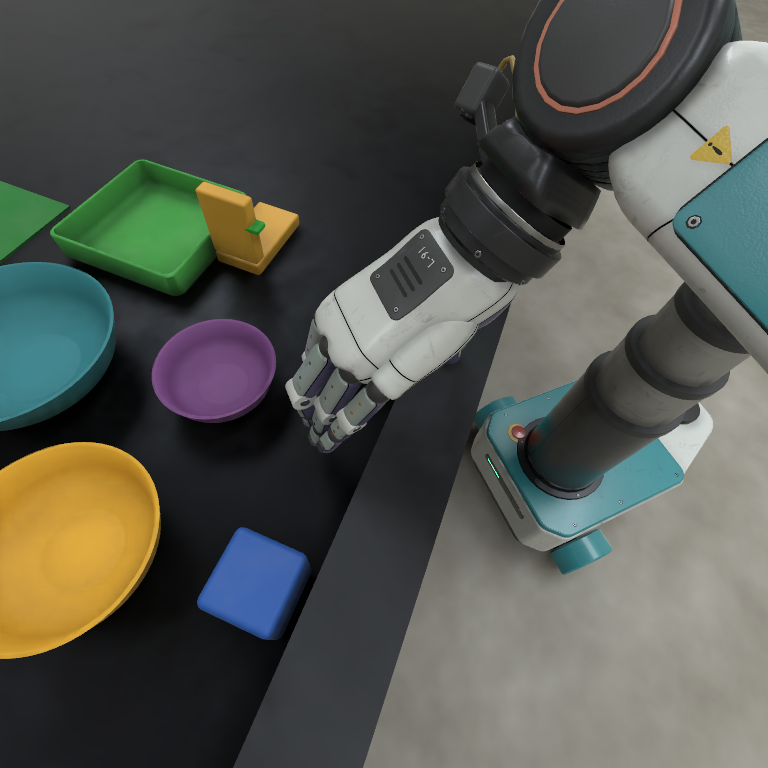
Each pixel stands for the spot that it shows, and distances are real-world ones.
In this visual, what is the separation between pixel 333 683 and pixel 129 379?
291 millimetres

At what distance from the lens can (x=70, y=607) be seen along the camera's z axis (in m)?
0.277

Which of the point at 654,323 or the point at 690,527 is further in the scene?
the point at 690,527

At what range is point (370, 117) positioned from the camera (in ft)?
2.025

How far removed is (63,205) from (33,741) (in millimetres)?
485

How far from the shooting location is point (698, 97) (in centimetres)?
13.6

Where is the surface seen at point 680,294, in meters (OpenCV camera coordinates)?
(0.378, -0.114, 0.553)

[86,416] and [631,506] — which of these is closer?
[86,416]

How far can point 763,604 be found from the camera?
1060 mm

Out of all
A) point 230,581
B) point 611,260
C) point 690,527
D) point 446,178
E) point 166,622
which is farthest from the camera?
point 611,260

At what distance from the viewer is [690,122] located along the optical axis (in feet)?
0.452

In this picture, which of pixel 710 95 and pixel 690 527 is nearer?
pixel 710 95

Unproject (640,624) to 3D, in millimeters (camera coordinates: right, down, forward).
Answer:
(602, 565, 1017)

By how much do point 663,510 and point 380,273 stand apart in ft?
4.142

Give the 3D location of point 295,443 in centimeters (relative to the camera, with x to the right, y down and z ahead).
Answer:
(-7.3, 4.9, 35.7)

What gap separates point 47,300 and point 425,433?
1.171 ft

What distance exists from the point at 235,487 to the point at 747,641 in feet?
4.241

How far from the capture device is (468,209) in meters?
0.191

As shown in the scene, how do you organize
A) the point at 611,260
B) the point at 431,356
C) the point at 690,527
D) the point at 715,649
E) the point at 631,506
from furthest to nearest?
the point at 611,260 > the point at 690,527 > the point at 715,649 > the point at 631,506 > the point at 431,356

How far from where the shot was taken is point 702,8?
12.9 centimetres

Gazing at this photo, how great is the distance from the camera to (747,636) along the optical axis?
1020mm

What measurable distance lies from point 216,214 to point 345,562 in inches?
12.68

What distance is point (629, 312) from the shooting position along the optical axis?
1527 millimetres
